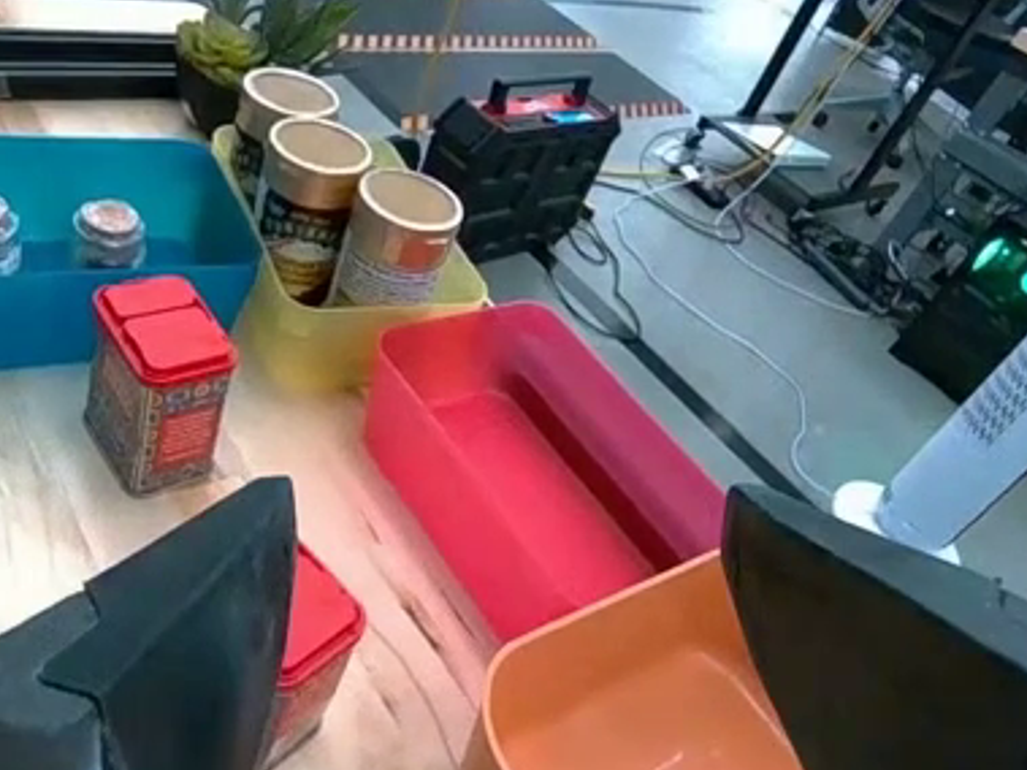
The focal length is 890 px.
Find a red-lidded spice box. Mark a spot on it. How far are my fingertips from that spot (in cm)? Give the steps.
Where the fingertips would meet: at (519, 516), depth ~ 10.9 cm
Red-lidded spice box: at (166, 351), depth ~ 38.0 cm
Forward = object depth - fingertip depth = 38.0 - 10.9 = 27.1 cm
Right of the fingertips ~ -12.5 cm
Down from the fingertips ~ -2.5 cm
Distance = sqrt(forward**2 + right**2 + down**2) = sqrt(27.1**2 + (-12.5)**2 + (-2.5)**2) = 29.9 cm
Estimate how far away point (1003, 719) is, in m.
0.062
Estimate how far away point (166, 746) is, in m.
0.068
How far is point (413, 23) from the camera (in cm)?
362.4
